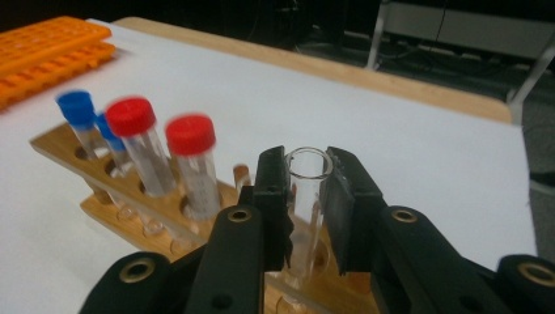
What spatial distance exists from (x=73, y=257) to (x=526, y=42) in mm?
1813

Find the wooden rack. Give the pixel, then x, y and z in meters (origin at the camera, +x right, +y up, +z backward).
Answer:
(98,196), at (-0.144, -0.033, -0.229)

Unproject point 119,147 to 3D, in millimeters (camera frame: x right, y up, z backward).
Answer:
(-84, 5, -152)

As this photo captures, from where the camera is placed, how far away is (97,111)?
0.361 meters

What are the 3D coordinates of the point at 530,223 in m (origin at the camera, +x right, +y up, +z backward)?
(0.213, -0.056, -0.237)

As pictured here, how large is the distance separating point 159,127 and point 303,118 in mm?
172

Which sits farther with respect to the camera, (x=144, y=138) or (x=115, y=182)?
(x=115, y=182)

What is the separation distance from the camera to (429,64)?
1.791m

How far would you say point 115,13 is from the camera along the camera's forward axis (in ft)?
4.378

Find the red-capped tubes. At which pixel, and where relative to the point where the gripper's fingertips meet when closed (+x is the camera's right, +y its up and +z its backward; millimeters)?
(190, 162), offset (-47, 4, -13)

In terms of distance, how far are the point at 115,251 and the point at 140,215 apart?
0.035m

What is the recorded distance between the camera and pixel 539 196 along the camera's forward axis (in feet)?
3.578

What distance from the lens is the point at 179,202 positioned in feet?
0.492

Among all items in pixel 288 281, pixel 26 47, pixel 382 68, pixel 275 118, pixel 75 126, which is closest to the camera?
pixel 288 281

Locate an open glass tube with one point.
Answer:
(306,172)

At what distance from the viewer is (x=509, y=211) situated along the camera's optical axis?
24.5 centimetres

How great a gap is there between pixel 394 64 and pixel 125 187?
193.5 cm

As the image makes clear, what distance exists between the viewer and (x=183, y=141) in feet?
0.387

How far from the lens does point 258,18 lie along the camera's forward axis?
1585 millimetres

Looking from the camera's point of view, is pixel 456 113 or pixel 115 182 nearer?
pixel 115 182
